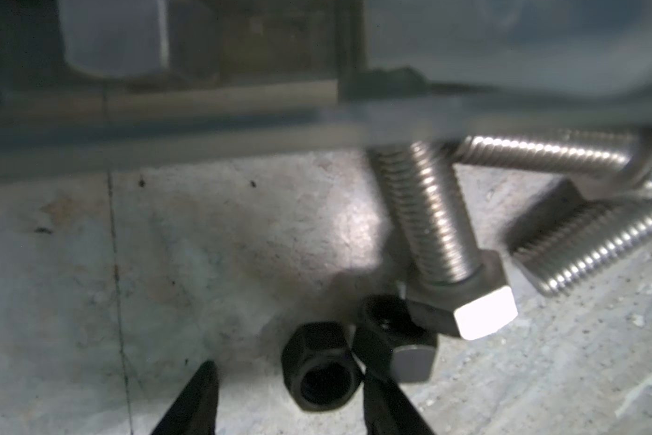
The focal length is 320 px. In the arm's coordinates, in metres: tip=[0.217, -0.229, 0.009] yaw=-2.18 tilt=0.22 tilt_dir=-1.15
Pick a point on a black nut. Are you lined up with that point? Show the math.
Black nut: at (322, 373)
Where the gripper would land: (287, 374)
Error right in the image ~ 0.010 m
Error up in the image ~ 0.003 m
Image right, in the arm's axes = (cos(yaw), sin(yaw)) = (cos(-2.18), sin(-2.18)) = (-0.572, -0.820)
Image up, in the arm's axes = (-sin(yaw), cos(yaw)) = (0.820, -0.572)
Move = error right * image right + error up * image up = 0.010 * (-0.572, -0.820) + 0.003 * (0.820, -0.572) = (-0.003, -0.010) m
Goal = tip + move = (0.217, -0.229) + (-0.003, -0.010) = (0.214, -0.239) m
Distance to move = sqrt((-0.003)**2 + (-0.010)**2) = 0.010 m
Lined up (within 0.02 m)? 0.010 < 0.02, so yes
